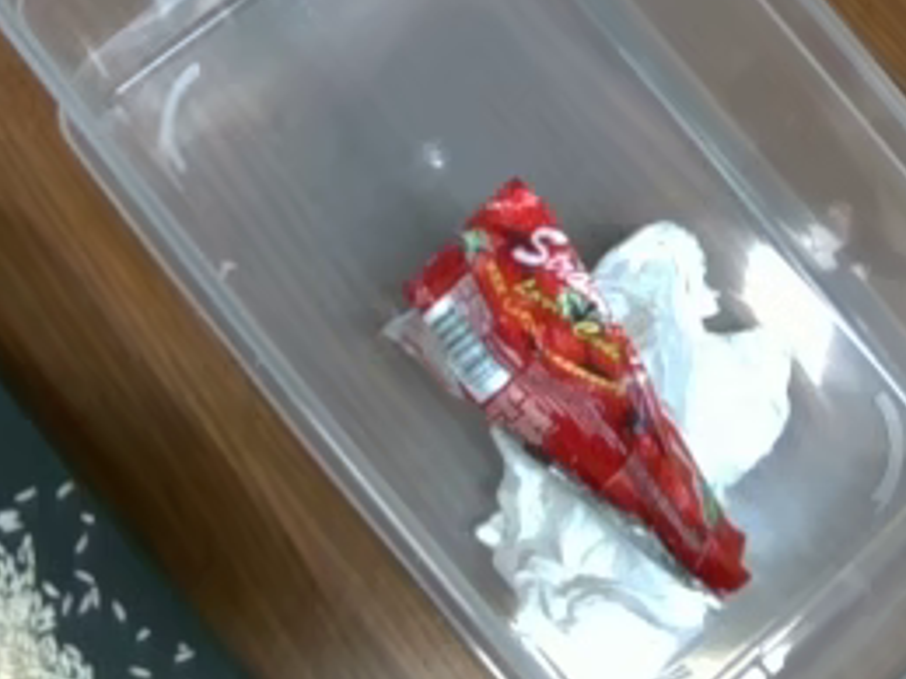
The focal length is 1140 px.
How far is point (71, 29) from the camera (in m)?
0.338
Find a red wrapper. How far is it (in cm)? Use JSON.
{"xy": [508, 327], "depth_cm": 33.8}
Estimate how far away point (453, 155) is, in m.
0.411
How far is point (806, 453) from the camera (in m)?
0.413
